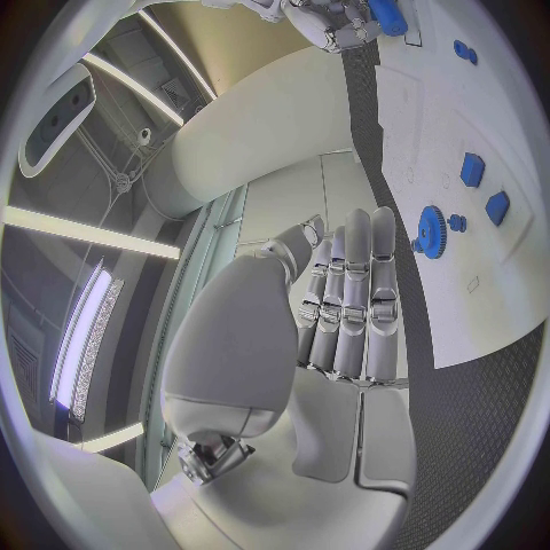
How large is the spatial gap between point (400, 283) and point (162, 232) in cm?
191.8

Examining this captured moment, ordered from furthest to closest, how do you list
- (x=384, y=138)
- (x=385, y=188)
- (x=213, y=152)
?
(x=213, y=152) > (x=385, y=188) > (x=384, y=138)

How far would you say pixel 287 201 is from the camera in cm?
128.8

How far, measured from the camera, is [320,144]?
967mm

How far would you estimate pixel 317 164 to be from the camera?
4.393ft

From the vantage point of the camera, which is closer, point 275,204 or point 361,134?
point 361,134

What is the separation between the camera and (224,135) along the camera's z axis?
36.37 inches

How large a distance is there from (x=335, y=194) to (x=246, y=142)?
75.6 cm

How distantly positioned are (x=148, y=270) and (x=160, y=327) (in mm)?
526

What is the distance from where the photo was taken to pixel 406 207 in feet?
0.77

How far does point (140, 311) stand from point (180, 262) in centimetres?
59.1

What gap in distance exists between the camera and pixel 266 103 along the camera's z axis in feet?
2.52

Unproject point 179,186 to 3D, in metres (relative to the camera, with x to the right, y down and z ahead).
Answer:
(-0.908, -0.661, 1.176)

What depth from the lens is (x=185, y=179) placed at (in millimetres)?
1143

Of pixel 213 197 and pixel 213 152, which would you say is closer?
pixel 213 152

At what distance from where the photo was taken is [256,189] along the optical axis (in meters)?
1.49

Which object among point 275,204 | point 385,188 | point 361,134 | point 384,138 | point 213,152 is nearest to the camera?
point 384,138

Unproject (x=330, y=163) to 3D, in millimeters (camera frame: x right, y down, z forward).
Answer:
(501, -863, 1297)

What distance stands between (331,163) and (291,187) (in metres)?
0.45

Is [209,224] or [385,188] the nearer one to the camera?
[385,188]

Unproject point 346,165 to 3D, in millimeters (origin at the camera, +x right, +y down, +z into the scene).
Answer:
(633, -818, 1226)

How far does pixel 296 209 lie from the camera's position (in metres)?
1.23

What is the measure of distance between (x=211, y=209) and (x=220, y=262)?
1.722 ft
